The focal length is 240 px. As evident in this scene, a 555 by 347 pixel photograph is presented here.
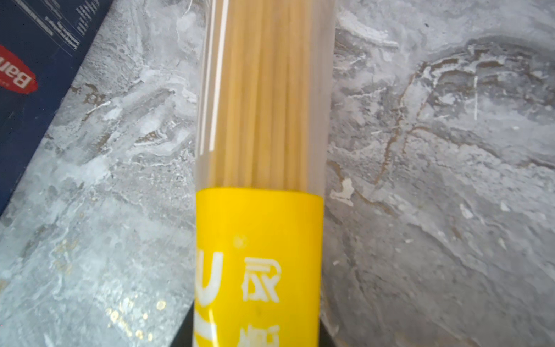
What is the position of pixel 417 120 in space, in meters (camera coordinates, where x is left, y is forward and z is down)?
(-0.077, 0.145, -0.028)

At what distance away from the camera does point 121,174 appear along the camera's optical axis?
0.401ft

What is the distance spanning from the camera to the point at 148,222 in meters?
0.119

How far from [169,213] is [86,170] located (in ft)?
0.179

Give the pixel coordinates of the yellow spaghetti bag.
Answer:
(261, 98)

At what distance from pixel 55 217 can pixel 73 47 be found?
0.314ft

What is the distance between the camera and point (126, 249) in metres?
0.115

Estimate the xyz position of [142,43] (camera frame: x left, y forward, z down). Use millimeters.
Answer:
(88, 141, -80)

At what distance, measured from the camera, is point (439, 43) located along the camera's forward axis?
0.519 ft

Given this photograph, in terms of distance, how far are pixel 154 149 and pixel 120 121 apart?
0.093 feet

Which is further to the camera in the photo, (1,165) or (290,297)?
(1,165)

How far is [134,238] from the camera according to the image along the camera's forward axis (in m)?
0.116

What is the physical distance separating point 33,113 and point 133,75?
0.057m

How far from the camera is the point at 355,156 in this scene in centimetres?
13.7

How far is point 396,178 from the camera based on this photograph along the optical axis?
0.137 m

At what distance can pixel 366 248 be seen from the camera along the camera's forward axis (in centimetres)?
12.7

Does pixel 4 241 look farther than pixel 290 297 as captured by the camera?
Yes

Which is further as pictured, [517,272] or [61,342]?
[517,272]
